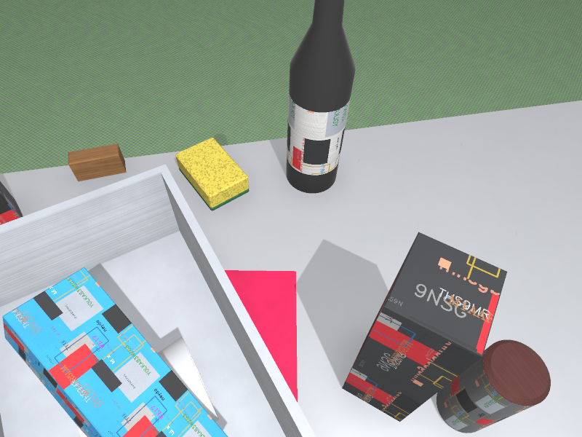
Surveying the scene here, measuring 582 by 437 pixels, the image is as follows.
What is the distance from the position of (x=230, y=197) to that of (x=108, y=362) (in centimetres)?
30.5

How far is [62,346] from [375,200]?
0.434 metres

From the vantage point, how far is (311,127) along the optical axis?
20.26 inches

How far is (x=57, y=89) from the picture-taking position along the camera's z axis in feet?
7.129

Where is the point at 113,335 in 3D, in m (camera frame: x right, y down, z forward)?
(-0.145, 0.095, 0.343)

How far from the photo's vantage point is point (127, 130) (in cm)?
201.4

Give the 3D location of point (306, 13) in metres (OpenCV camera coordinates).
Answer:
(0.100, -1.310, 2.688)

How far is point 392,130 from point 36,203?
55.3 centimetres

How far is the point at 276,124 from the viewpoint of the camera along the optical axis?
2.070m

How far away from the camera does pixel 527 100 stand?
224.4cm

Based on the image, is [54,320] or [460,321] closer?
[460,321]

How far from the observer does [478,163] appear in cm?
66.2

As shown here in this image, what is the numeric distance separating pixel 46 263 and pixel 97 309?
183 mm

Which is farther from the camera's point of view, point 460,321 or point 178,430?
point 178,430

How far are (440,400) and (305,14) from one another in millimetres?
2697

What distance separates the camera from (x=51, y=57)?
233.0 centimetres

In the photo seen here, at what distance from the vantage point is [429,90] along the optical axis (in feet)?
7.438

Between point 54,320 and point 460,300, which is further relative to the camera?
point 54,320

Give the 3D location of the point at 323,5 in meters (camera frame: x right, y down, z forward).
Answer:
(0.032, -0.211, 0.416)

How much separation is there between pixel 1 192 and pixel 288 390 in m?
0.432

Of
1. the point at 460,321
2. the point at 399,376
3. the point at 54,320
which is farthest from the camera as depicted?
the point at 399,376

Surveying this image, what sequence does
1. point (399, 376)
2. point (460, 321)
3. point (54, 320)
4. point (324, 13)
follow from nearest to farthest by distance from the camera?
point (460, 321)
point (54, 320)
point (399, 376)
point (324, 13)

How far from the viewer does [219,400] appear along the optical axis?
1.454ft
